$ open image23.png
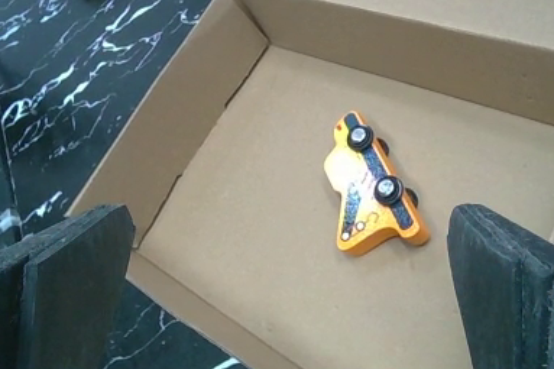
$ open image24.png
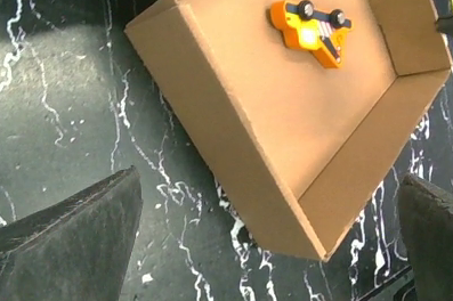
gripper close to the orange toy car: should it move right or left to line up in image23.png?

Right

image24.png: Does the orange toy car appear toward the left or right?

Right

